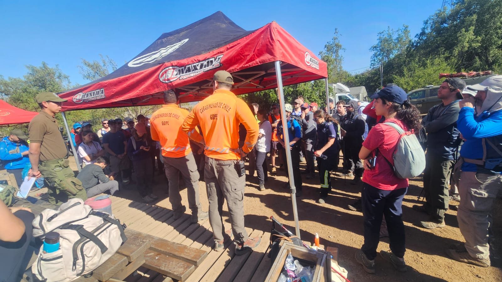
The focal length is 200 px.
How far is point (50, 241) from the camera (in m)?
1.343
